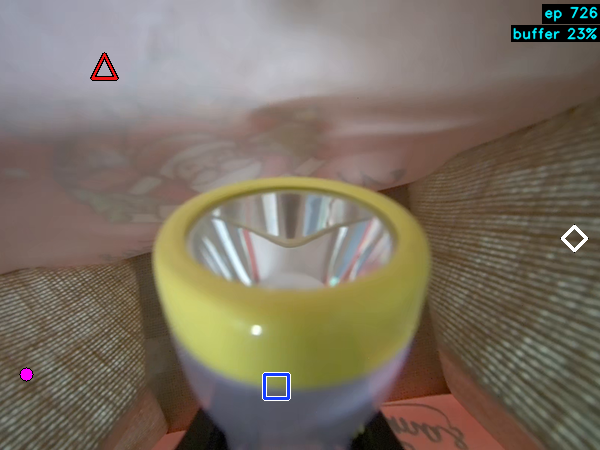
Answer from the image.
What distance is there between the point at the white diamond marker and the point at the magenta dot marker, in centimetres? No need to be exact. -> 17 cm
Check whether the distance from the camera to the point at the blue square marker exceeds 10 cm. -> no
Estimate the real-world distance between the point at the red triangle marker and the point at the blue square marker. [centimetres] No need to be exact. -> 7 cm
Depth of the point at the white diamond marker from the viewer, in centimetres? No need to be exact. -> 6 cm
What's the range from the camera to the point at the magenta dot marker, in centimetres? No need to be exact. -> 8 cm
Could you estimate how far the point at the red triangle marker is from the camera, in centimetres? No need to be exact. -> 5 cm
